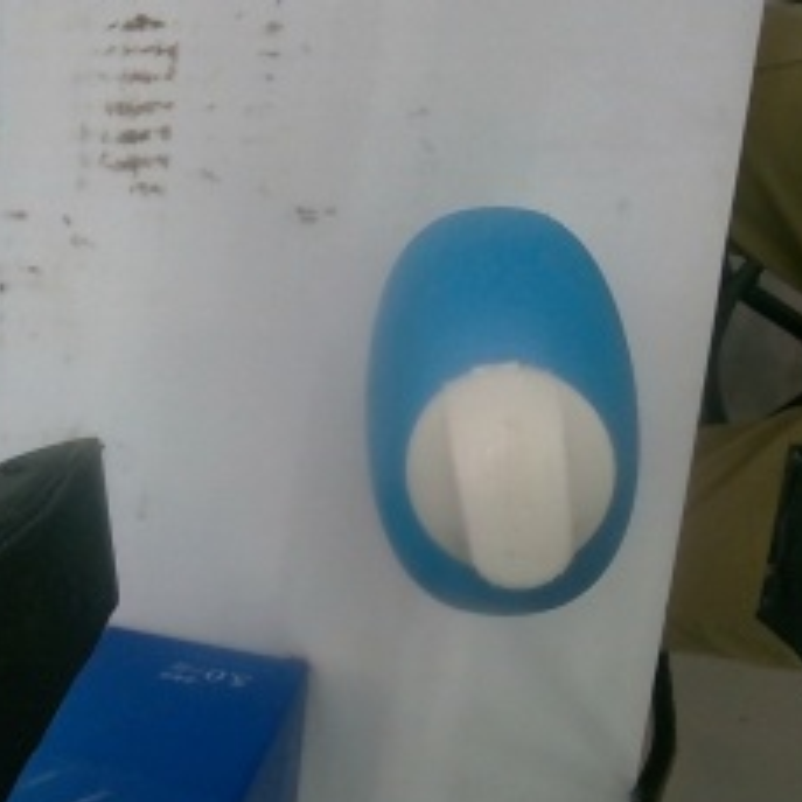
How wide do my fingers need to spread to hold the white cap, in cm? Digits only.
3.2
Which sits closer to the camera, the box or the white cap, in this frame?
white cap
